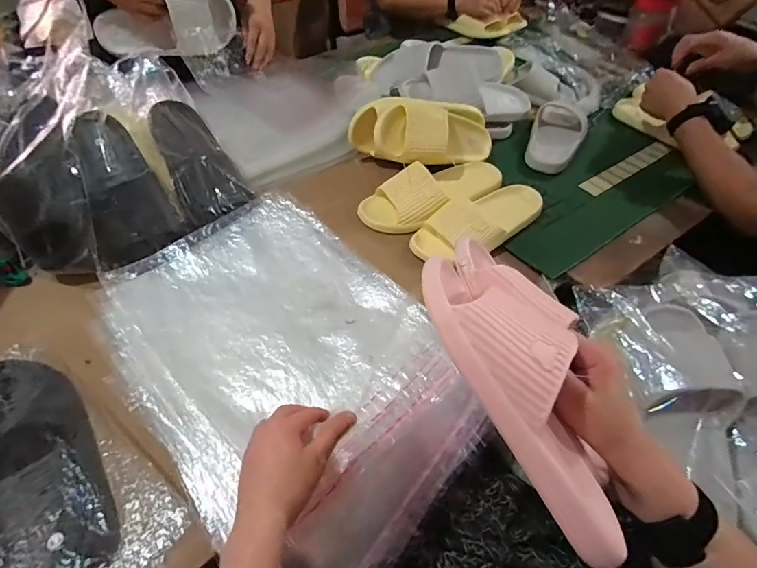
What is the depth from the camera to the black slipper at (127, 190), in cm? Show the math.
Opposite edges: (93, 111), (143, 259)
Real size across the view ≈ 23.6 cm
Size in the image = √((143 - 93)² + (259 - 111)²) = 156 px
Focal length ≈ 400 px
Distance = focal length × real size / size in the image = 400 × 23.6 / 156 = 60.5 cm
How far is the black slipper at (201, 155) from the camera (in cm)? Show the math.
Opposite edges: (162, 100), (220, 216)
Real size across the view ≈ 21.4 cm
Size in the image = √((220 - 162)² + (216 - 100)²) = 130 px
Distance = focal length × real size / size in the image = 400 × 21.4 / 130 = 65.8 cm
